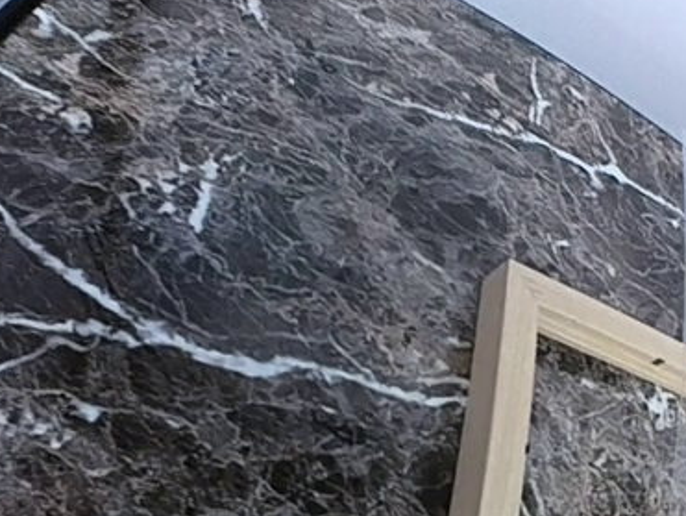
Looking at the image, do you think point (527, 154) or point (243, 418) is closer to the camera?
point (243, 418)

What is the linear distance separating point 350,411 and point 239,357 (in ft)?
0.16

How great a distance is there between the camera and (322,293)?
0.900ft

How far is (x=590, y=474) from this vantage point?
0.28m

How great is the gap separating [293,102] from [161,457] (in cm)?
18.8

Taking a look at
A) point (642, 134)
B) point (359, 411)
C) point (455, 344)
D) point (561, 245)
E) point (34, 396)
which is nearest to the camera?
point (34, 396)

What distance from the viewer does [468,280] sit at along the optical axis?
306mm

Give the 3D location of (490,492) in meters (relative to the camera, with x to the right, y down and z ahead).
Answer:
(0.057, 0.090, 0.228)

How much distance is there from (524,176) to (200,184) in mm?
187

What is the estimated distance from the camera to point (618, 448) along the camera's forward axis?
0.960ft

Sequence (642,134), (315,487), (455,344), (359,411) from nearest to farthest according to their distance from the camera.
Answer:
(315,487) → (359,411) → (455,344) → (642,134)

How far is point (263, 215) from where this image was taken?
0.28m

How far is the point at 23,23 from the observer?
28.6 centimetres

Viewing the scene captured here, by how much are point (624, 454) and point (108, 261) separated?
26.2cm

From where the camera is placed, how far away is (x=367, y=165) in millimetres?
318

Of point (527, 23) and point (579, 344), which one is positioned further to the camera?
point (527, 23)

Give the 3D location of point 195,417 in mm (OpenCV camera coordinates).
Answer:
(-56, 59, 228)

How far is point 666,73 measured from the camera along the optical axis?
1.449ft

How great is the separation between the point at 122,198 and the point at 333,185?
0.328 ft

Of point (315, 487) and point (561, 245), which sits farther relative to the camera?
point (561, 245)

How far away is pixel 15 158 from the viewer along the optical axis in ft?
0.82

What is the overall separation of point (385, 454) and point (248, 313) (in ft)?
0.26

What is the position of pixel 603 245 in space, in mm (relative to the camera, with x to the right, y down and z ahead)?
(156, -10, 359)
